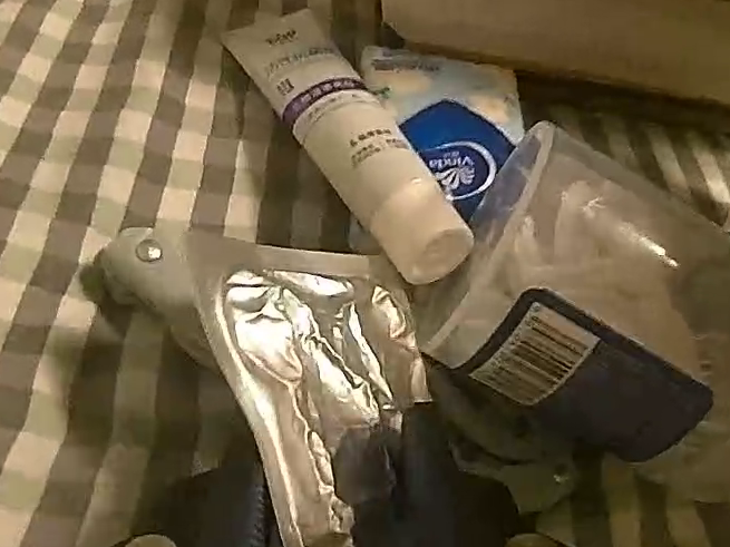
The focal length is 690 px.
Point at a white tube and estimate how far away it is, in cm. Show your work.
Location: (290, 58)
Opposite edges: (318, 168), (389, 114)
Size in pixels = √((389 − 318)² + (168 − 114)²) = 89 px
Physical size ≈ 2.5 cm
Depth = focal length × physical size / size in pixels = 690 × 2.5 / 89 = 19.4 cm
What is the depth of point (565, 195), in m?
0.14
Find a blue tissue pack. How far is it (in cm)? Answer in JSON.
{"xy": [450, 108], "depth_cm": 20.9}
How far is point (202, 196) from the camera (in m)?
0.19
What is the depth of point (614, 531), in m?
0.15
